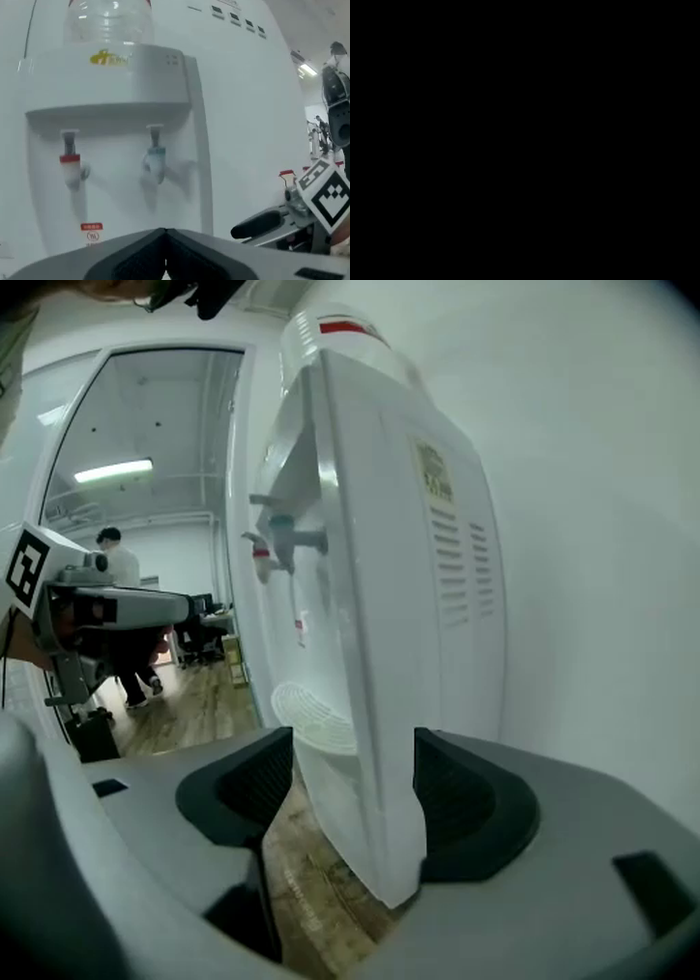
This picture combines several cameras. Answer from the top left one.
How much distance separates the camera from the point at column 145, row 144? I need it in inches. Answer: It's about 9.0in away.
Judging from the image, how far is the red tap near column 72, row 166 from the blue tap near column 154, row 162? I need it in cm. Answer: I get 10.1cm.
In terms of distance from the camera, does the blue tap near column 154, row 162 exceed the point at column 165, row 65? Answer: No
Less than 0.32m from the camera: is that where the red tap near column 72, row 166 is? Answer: Yes
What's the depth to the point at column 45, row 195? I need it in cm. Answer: Estimated at 15.1cm.
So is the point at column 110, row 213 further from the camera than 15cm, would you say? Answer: Yes
